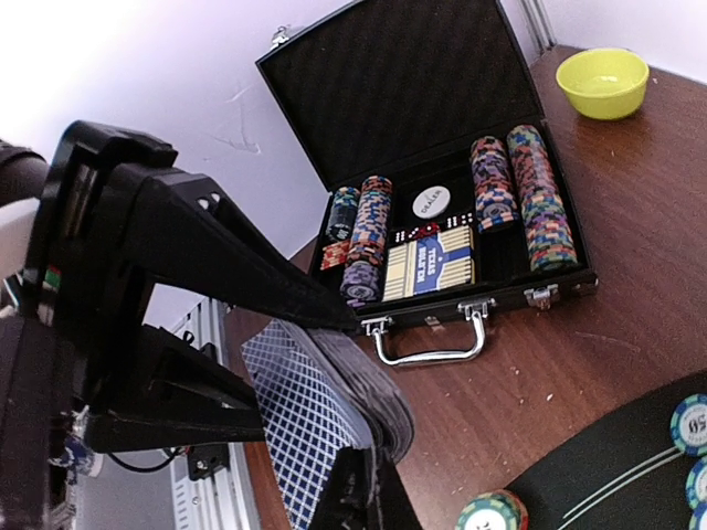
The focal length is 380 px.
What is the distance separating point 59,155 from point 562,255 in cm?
29.3

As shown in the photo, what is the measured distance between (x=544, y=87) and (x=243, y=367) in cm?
55.7

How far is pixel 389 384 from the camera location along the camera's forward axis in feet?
0.315

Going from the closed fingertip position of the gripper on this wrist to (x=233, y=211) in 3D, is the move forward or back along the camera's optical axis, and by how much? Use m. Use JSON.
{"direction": "forward", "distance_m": 0.038}

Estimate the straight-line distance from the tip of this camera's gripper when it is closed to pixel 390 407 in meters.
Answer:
0.018

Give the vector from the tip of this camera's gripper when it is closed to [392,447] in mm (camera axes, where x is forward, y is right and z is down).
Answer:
(4, 8, -3)

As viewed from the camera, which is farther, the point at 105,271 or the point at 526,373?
the point at 526,373

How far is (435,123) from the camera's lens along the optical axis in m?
0.416

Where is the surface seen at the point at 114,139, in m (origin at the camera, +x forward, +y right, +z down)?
(0.077, -0.062, -0.031)

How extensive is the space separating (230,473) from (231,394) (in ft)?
0.986

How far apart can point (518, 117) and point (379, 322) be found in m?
0.275

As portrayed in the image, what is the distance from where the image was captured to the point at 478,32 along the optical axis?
338 mm

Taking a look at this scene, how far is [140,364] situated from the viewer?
0.390ft

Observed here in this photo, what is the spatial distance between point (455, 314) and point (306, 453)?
0.232 meters

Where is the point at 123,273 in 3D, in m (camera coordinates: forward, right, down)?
(0.089, -0.064, 0.003)

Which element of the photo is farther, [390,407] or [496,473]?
[496,473]

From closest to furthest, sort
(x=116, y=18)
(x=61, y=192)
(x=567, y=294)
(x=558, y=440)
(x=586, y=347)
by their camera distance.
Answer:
1. (x=61, y=192)
2. (x=558, y=440)
3. (x=586, y=347)
4. (x=567, y=294)
5. (x=116, y=18)

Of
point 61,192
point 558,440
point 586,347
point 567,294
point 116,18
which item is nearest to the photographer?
point 61,192

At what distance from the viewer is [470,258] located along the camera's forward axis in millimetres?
319

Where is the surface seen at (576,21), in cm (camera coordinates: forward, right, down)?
(43.7, 34.2, -37.8)

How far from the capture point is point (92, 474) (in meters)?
0.490

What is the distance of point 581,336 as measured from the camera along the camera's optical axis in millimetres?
250

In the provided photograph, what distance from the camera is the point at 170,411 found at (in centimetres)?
10.6

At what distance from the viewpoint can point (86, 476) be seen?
511 mm

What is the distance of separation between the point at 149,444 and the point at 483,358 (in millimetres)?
256

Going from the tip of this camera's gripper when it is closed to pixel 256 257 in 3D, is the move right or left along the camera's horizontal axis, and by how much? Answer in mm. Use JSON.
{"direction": "left", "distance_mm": 29}
